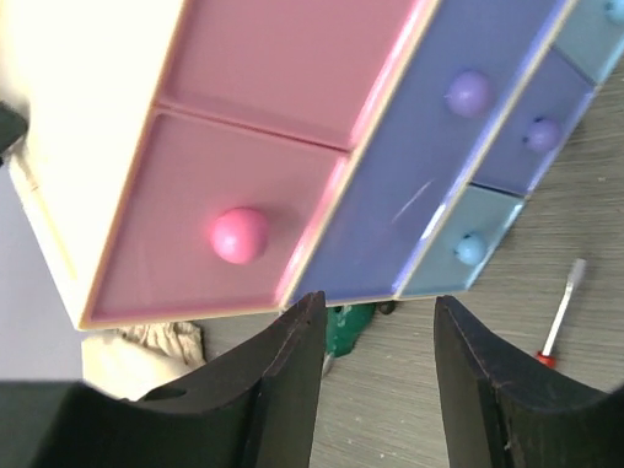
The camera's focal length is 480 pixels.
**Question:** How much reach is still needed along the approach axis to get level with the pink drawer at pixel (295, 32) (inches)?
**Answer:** 2.1 in.

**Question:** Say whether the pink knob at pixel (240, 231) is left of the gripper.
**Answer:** Yes.

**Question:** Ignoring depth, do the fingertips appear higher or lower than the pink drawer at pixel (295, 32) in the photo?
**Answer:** Lower.

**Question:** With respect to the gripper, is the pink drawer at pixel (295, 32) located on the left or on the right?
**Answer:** Left.

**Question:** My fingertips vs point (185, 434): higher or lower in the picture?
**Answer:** Higher.

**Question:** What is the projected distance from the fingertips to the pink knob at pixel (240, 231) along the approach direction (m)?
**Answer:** 0.023 m.

